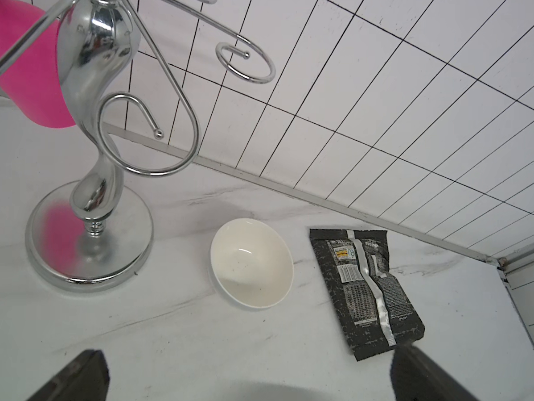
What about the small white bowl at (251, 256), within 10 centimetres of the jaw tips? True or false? false
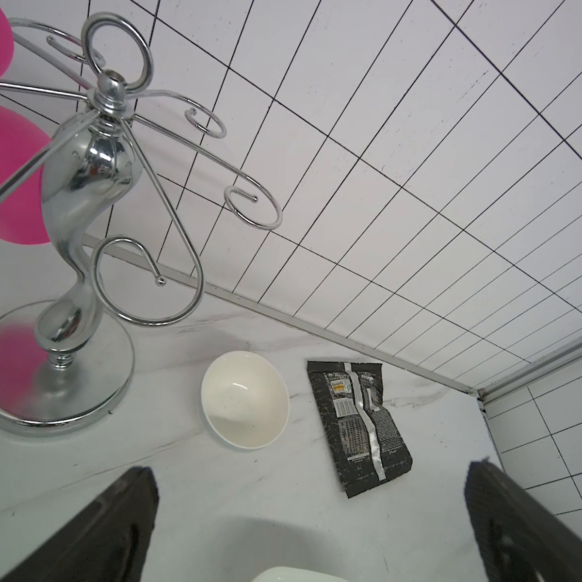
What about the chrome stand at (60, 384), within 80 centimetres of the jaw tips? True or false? true
